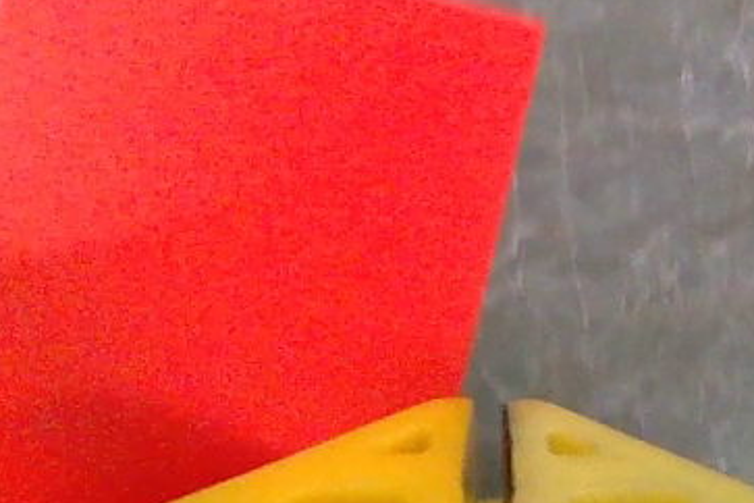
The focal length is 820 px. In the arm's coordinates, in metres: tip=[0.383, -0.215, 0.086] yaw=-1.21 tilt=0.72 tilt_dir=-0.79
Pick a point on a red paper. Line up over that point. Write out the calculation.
Red paper: at (248, 142)
Spot straight below the gripper: (257, 287)
Offset right in the picture ≈ 0.000 m
Offset up in the picture ≈ 0.026 m
Picture right, in the arm's axes = (cos(yaw), sin(yaw)) = (cos(-1.21), sin(-1.21)) = (0.353, -0.936)
Picture up, in the arm's axes = (-sin(yaw), cos(yaw)) = (0.936, 0.353)
Move = offset right * picture right + offset up * picture up = 0.000 * (0.353, -0.936) + 0.026 * (0.936, 0.353) = (0.024, 0.009) m
Goal = tip + move = (0.383, -0.215) + (0.024, 0.009) = (0.407, -0.206) m
Length of the move = sqrt(0.024^2 + 0.009^2) = 0.026 m
Lined up already (within 0.02 m)? 0.026 >= 0.02, so no
